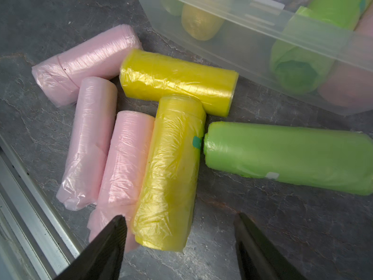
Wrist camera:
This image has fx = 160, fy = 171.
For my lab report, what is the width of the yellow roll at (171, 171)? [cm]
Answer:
5.2 cm
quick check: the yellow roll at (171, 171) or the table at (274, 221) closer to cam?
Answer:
The yellow roll
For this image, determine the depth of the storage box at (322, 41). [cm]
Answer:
10.8 cm
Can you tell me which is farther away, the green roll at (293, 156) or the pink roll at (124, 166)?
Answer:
The pink roll
